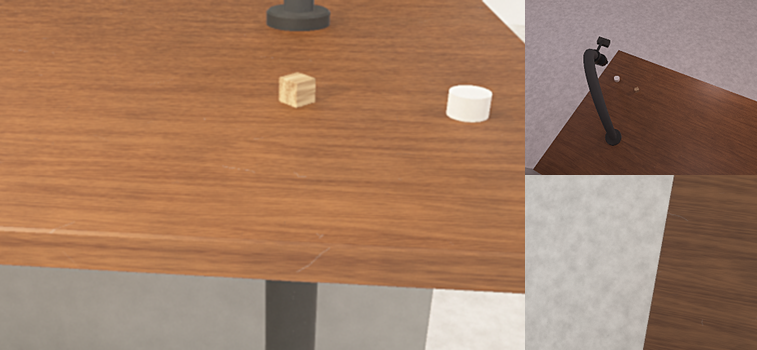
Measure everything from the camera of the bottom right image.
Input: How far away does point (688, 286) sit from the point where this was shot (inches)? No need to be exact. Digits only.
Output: 10
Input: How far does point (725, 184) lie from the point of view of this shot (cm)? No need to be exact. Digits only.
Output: 26
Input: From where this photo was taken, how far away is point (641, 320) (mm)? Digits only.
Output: 1187
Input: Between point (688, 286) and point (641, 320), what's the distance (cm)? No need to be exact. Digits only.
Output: 97
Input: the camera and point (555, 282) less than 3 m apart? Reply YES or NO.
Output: YES.
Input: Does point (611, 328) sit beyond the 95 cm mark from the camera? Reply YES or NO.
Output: YES.
